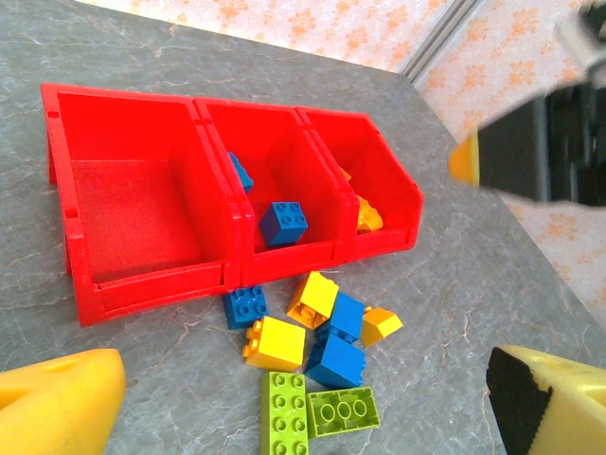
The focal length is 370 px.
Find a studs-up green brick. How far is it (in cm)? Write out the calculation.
Pixel: (282, 389)
Edges: (261, 413), (306, 413)
Apparent size = 306 − 261 = 45 px
Real size ≈ 3.5 cm
Distance = focal length × real size / apparent size = 370 × 3.5 / 45 = 28.8 cm
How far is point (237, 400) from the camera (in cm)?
29.2
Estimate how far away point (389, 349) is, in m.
0.389
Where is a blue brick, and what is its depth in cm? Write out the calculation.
Pixel: (282, 225)
Edges: (260, 230), (303, 216)
Apparent size = √((303 − 260)² + (230 − 216)²) = 45 px
Real size ≈ 4.8 cm
Distance = focal length × real size / apparent size = 370 × 4.8 / 45 = 39.5 cm
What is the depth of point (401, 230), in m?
0.440
